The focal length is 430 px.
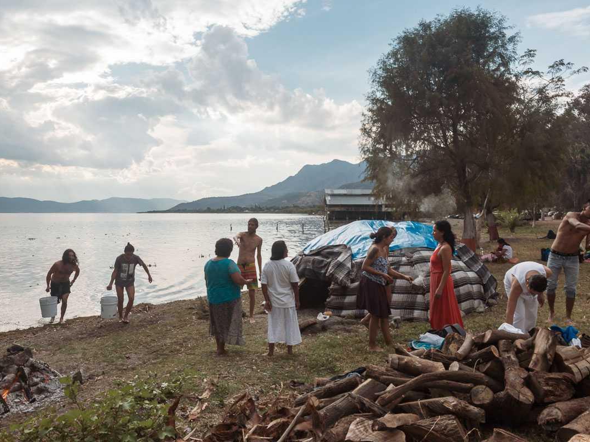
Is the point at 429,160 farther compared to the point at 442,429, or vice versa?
the point at 429,160

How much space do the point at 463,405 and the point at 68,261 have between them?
421 inches

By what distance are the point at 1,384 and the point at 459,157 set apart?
61.8 ft

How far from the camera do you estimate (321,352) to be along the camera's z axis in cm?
703

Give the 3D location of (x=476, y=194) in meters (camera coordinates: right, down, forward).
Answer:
(8.58, -1.24, 20.11)

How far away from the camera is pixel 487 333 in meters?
4.49

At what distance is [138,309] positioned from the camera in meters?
13.5

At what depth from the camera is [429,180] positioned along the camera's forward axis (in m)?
21.2

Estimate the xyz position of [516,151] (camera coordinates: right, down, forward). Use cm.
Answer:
(1014, -317, 1941)

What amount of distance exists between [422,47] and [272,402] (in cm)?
1904

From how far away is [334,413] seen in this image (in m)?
3.75

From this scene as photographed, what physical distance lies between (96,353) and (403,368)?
6.66 m

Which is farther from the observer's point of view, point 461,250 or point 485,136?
point 485,136

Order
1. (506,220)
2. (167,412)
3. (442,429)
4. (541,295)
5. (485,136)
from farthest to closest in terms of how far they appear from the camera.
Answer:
1. (506,220)
2. (485,136)
3. (541,295)
4. (167,412)
5. (442,429)

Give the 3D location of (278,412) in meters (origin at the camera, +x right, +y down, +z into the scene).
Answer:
(-0.16, 1.85, 4.14)

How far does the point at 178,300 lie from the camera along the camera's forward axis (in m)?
16.5

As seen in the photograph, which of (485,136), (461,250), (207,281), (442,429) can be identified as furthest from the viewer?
(485,136)

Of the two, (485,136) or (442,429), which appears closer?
(442,429)

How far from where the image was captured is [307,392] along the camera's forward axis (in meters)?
4.94

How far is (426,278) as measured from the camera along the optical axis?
376 inches

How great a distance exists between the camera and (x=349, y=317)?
9494mm

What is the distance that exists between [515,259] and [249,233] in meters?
11.9

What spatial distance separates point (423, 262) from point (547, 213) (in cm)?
5351
